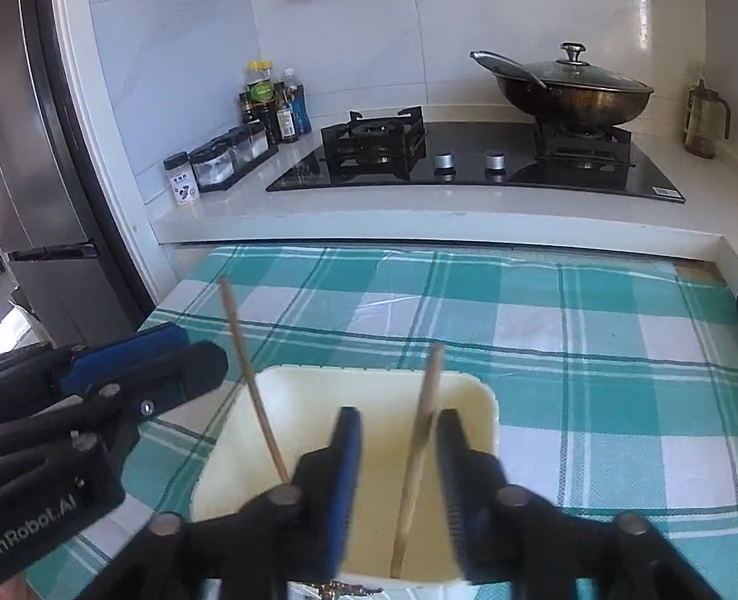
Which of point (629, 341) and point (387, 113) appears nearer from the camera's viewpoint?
point (629, 341)

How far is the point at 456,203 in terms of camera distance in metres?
0.567

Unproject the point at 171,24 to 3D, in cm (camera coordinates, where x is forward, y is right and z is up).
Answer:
(67.5, -46.9, 63.7)

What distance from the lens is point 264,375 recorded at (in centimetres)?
25.8

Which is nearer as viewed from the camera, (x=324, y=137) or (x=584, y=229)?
(x=584, y=229)

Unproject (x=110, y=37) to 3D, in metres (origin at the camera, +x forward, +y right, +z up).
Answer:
(0.533, -0.521, 0.519)

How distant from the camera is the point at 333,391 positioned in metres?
0.257

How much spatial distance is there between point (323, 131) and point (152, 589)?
2.767ft

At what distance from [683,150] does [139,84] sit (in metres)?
1.252

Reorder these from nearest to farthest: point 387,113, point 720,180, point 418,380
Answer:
1. point 418,380
2. point 720,180
3. point 387,113

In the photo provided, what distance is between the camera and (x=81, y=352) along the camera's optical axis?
136 millimetres

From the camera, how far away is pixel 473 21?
814 mm

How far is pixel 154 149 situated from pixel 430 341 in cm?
71.1

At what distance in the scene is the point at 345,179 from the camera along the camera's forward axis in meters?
0.702

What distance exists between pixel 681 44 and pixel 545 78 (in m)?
0.600

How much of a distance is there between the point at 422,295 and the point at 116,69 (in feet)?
2.420

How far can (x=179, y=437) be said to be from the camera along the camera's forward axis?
381 mm

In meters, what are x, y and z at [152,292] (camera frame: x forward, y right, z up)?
(0.789, -0.479, 0.020)

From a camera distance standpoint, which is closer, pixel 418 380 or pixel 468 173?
pixel 418 380

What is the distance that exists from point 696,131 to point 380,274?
0.883 m

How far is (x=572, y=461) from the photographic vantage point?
0.952ft

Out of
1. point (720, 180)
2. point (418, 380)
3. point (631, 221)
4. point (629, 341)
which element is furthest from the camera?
point (720, 180)

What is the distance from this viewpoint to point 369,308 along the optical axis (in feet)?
1.635
